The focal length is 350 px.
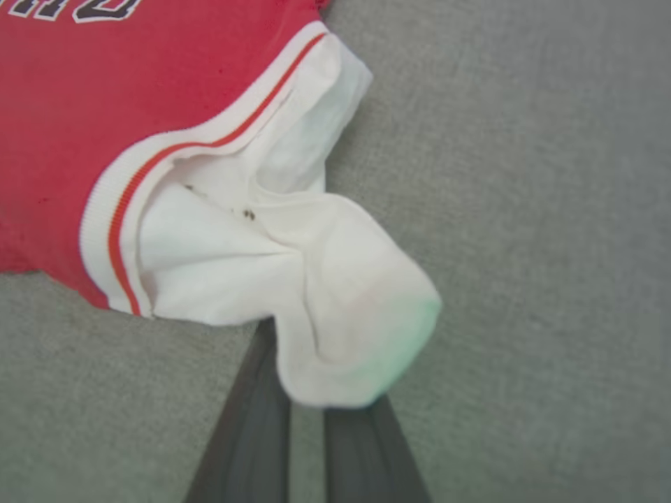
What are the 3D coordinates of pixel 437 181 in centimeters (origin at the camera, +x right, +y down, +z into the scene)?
(4.2, -2.9, 14.4)

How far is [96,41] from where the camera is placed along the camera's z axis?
5.55 inches

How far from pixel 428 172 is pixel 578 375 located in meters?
0.094

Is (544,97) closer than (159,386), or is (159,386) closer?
(159,386)

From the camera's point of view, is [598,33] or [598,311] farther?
[598,33]

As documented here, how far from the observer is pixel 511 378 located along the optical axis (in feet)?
0.421

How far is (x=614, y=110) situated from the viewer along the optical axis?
17.0 cm

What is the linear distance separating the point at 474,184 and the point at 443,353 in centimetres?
6.9

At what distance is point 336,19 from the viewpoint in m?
0.158

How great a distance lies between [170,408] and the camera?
0.113m

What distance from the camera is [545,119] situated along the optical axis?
16.1 cm

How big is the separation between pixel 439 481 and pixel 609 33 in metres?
0.236

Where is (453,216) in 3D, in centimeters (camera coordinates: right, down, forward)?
(4.7, -1.4, 14.1)

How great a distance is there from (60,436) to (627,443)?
0.660 ft

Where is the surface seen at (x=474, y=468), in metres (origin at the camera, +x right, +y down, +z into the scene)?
(0.047, 0.074, 0.119)

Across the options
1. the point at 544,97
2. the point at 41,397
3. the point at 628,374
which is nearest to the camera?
the point at 41,397

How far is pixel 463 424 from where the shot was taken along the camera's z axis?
0.122m

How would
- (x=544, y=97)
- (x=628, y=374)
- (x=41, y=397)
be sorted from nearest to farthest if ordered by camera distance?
(x=41, y=397) < (x=628, y=374) < (x=544, y=97)

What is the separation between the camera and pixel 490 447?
121 millimetres

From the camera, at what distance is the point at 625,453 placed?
0.127 meters

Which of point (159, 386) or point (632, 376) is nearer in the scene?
point (159, 386)

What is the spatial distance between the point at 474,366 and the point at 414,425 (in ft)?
0.100
